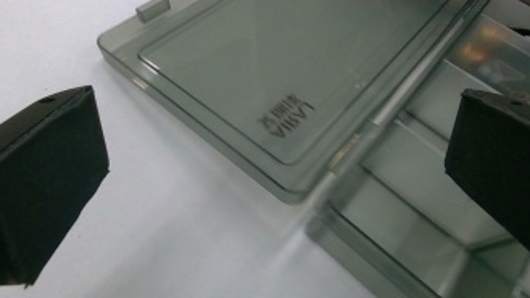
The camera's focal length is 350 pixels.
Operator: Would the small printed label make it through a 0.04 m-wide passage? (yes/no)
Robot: yes
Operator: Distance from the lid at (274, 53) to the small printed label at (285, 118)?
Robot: around 0.04 m
